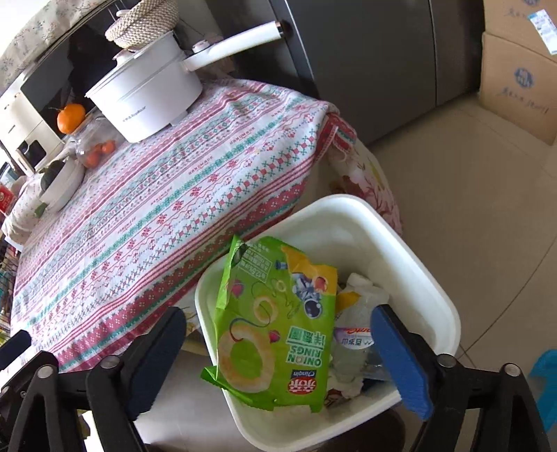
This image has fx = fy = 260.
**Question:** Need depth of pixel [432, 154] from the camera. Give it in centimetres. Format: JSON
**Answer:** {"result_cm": 61.3}

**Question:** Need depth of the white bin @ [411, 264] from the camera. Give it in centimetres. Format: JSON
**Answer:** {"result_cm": 22.7}

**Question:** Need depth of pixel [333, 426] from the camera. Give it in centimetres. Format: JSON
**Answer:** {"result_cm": 17.4}

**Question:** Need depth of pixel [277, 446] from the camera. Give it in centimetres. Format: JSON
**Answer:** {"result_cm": 17.0}

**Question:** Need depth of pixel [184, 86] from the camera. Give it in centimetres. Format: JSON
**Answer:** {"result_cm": 44.2}

